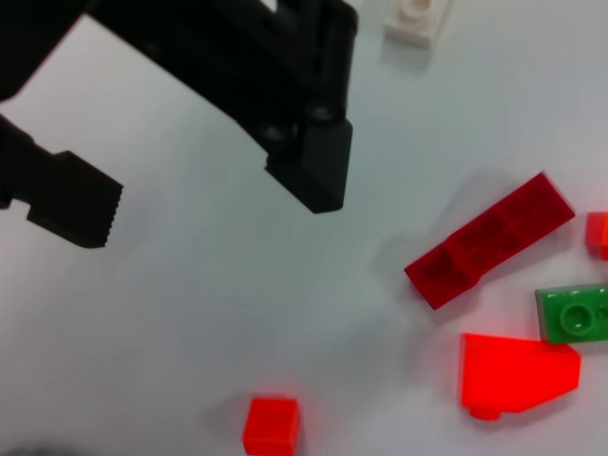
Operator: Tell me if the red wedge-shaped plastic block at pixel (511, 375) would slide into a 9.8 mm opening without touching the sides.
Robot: no
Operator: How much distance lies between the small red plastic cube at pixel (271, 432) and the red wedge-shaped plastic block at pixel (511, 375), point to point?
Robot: about 74 mm
